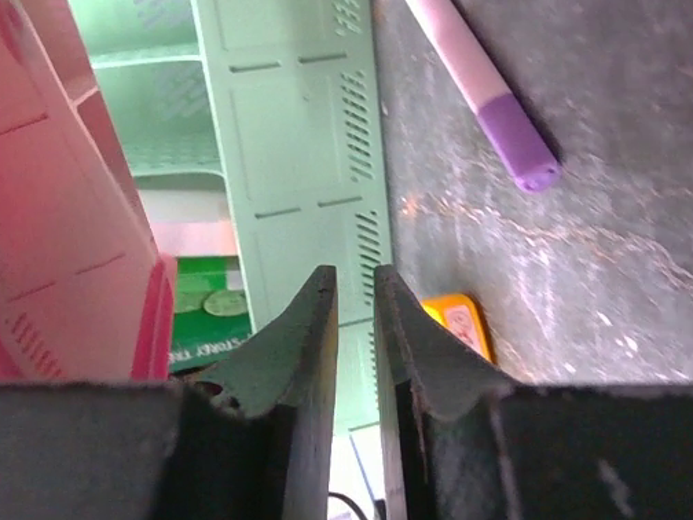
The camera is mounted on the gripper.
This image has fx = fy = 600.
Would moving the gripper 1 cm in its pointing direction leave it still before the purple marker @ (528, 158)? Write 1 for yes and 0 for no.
1
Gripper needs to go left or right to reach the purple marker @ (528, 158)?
right
